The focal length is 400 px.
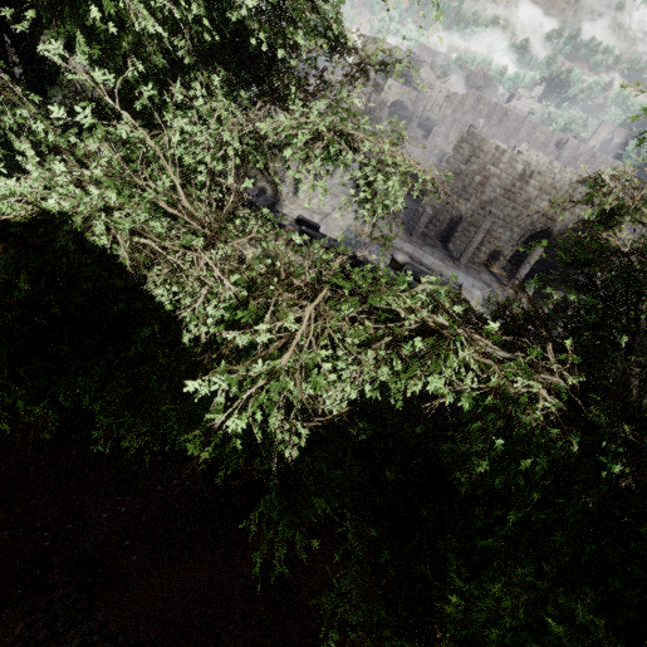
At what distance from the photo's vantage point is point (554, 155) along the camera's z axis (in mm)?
63799

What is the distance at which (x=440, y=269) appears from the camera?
23440 millimetres

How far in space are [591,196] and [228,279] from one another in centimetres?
483

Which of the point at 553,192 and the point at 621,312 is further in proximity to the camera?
the point at 553,192

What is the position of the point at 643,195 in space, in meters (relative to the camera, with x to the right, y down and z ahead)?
(5.04, -2.02, 6.26)

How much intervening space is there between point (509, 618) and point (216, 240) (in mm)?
4528

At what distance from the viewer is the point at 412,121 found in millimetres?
68302

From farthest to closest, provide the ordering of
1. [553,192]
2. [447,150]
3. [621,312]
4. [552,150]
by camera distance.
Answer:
[447,150] > [552,150] > [553,192] > [621,312]

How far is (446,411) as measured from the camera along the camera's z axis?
444 inches

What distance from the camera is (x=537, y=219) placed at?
25861 millimetres

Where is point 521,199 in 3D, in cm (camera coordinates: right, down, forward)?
(1271, -797, 2564)

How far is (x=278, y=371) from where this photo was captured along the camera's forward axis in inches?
118

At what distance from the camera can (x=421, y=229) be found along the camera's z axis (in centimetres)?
2581

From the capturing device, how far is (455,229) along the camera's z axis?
2784cm

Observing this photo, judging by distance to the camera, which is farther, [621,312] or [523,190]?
[523,190]

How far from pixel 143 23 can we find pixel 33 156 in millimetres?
2365

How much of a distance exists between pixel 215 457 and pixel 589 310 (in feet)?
32.6

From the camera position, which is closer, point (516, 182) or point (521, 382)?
point (521, 382)

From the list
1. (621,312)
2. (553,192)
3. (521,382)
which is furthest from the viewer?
(553,192)

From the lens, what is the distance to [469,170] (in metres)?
25.8

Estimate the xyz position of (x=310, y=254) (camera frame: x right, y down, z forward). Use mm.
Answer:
(-135, -742, 4333)

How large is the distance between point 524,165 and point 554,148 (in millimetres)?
49094

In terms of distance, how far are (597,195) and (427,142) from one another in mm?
71107
